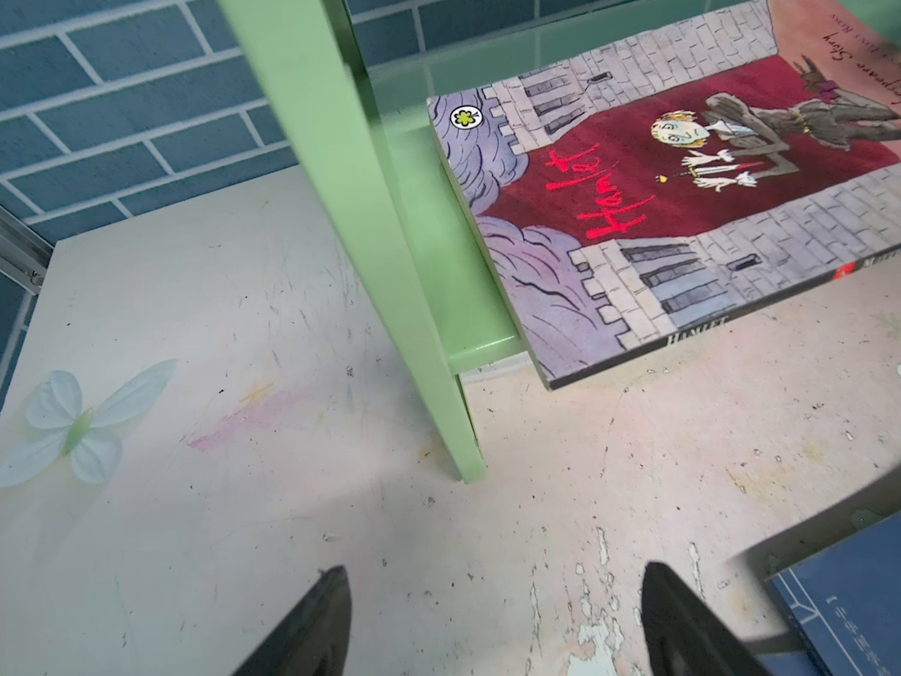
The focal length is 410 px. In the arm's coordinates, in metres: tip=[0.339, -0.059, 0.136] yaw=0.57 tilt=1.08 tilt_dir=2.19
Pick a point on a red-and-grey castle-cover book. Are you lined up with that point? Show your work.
Red-and-grey castle-cover book: pixel (681, 170)
Going straight down, the gripper lands at: (512, 622)
Offset right in the image ≈ 0.074 m
Offset up in the image ≈ 0.127 m
Image right, in the arm's axes = (cos(yaw), sin(yaw)) = (cos(0.57), sin(0.57)) = (0.842, 0.540)
Image up, in the arm's axes = (-sin(yaw), cos(yaw)) = (-0.540, 0.842)
Move = offset right · image right + offset up · image up = 0.074 · (0.842, 0.540) + 0.127 · (-0.540, 0.842) = (-0.006, 0.147) m
New position = tip + move = (0.339, -0.059) + (-0.006, 0.147) = (0.333, 0.088) m
Distance to move = √((-0.006)² + 0.147²) = 0.147 m
Lined up (within 0.02 m)? 0.147 ≥ 0.02, so no
